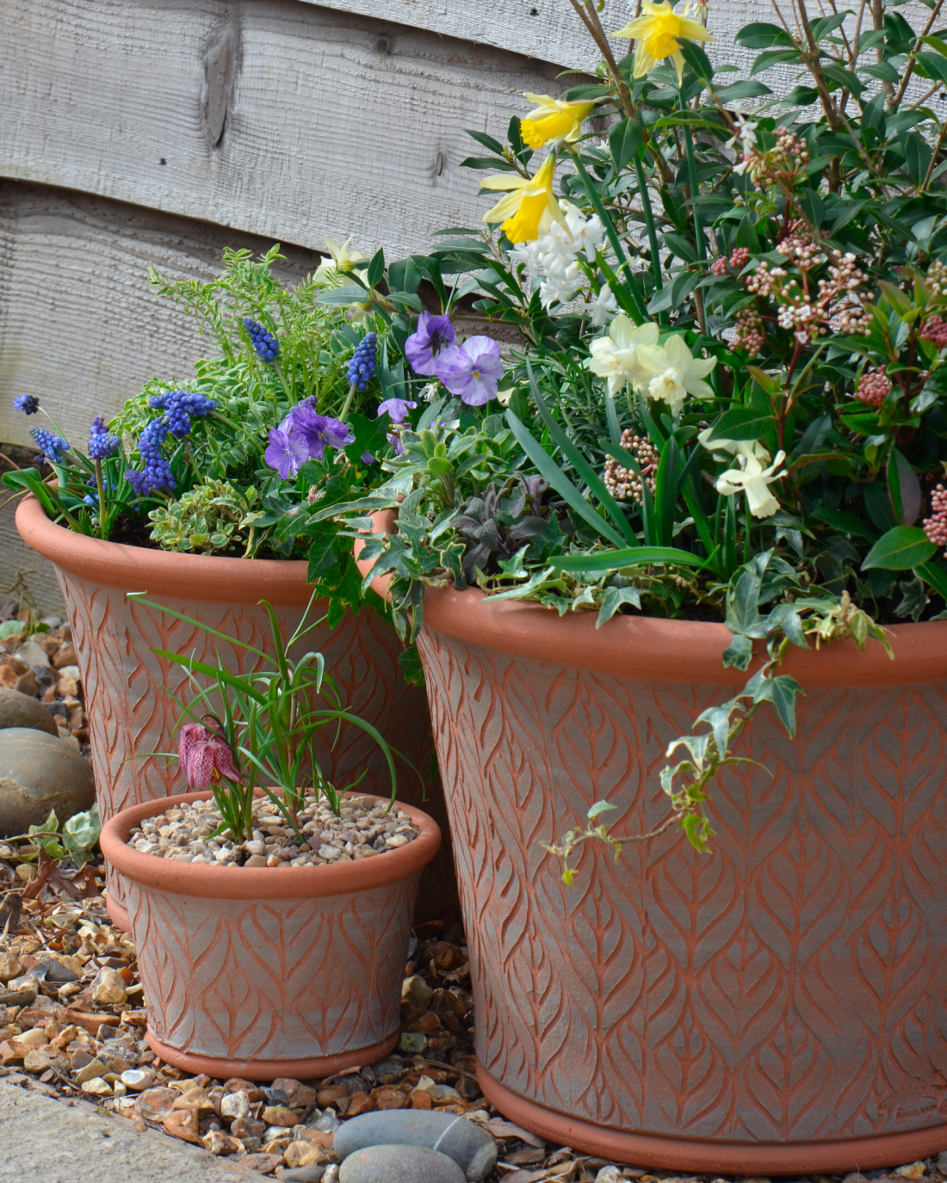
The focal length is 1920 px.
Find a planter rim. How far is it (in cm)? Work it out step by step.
Position in the image: (261, 876)
Edge pixels: (102, 852), (423, 866)
Size in the image = √((423 − 102)² + (866 − 852)²) = 321 px
Actual size ≈ 22.3 cm
Distance = focal length × actual size ÷ size in the image = 1920 × 22.3 ÷ 321 = 133.4 cm
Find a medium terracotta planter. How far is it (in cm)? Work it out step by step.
Position in the image: (237, 614)
Edge pixels: (16, 526), (439, 785)
Size in the image = √((439 − 16)² + (785 − 526)²) = 496 px
Actual size ≈ 39.1 cm
Distance = focal length × actual size ÷ size in the image = 1920 × 39.1 ÷ 496 = 151.4 cm
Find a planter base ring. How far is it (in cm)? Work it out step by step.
Position in the image: (274, 1066)
Edge pixels: (155, 1054), (397, 1044)
Size in the image = √((397 − 155)² + (1054 − 1044)²) = 242 px
Actual size ≈ 17.1 cm
Distance = focal length × actual size ÷ size in the image = 1920 × 17.1 ÷ 242 = 135.7 cm
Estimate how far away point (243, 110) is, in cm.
194.9
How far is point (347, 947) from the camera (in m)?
1.35
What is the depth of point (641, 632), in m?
1.15
